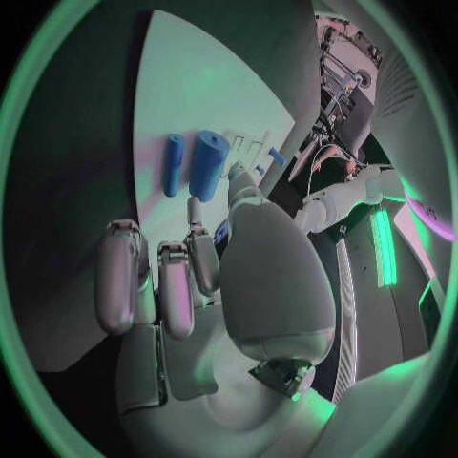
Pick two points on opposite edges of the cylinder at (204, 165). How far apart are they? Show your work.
Actual size ~ 3.1 cm
Edges: (192, 163), (222, 170)
Apparent size = sqrt((222 - 192)**2 + (170 - 163)**2) = 31 px
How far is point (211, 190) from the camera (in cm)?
13.6
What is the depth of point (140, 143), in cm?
7.7
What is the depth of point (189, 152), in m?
0.122
